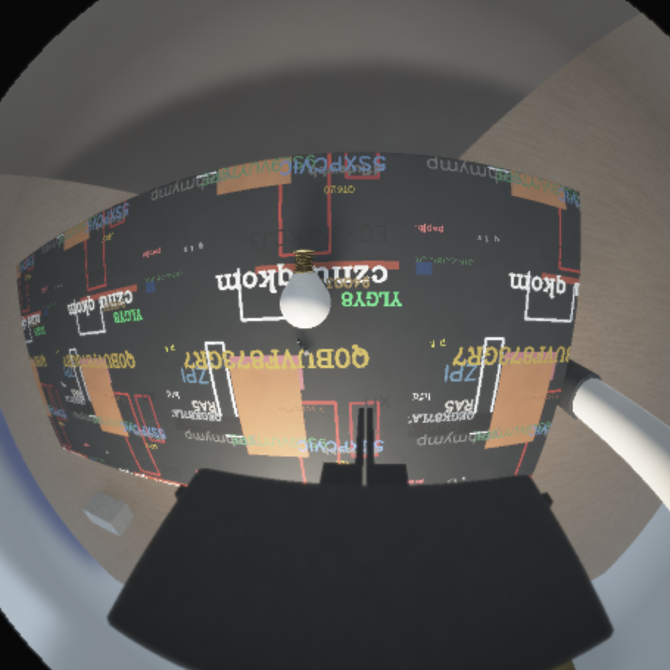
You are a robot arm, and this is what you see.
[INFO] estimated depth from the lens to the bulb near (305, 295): 284 mm
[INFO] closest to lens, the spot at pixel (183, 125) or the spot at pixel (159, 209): The spot at pixel (159, 209)
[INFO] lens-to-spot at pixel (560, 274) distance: 300 mm
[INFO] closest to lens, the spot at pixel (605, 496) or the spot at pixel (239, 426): The spot at pixel (239, 426)
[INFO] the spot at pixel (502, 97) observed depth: 356 mm
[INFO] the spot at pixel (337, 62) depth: 334 mm
